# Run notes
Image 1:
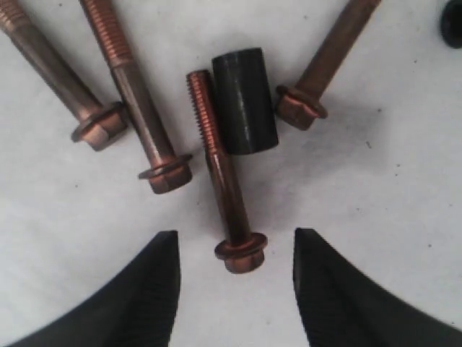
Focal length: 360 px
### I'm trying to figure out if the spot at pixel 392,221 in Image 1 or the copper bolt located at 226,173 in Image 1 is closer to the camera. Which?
The copper bolt located at 226,173 in Image 1

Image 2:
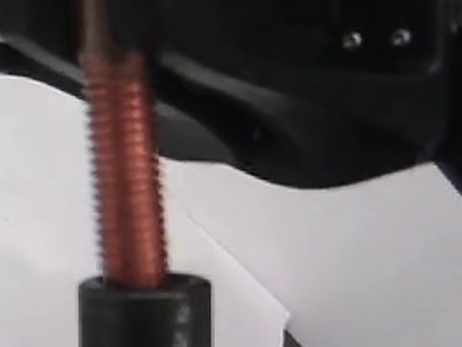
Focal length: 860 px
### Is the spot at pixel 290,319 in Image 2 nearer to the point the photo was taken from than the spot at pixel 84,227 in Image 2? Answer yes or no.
No

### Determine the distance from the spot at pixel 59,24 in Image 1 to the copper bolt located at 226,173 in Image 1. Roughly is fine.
Approximately 8 cm

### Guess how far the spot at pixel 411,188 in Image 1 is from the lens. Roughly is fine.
Approximately 15 cm

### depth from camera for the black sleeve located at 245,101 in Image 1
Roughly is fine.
Approximately 12 cm

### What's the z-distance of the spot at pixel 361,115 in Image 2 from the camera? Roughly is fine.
Approximately 14 cm

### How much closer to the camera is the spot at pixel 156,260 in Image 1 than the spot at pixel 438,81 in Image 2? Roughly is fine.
5 cm

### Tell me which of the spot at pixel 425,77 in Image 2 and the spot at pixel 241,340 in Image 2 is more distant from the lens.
The spot at pixel 241,340 in Image 2

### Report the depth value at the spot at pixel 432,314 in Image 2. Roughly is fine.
Approximately 74 cm

